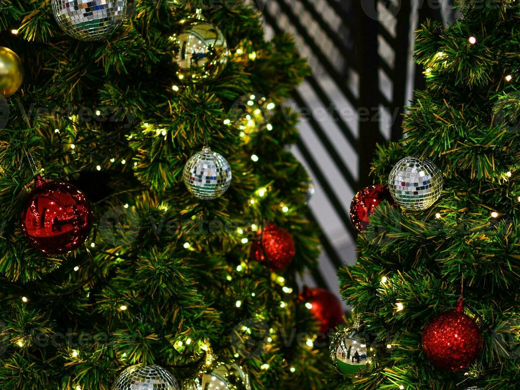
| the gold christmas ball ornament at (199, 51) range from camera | 4.2 feet. |
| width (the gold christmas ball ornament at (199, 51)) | 0.2 feet. |
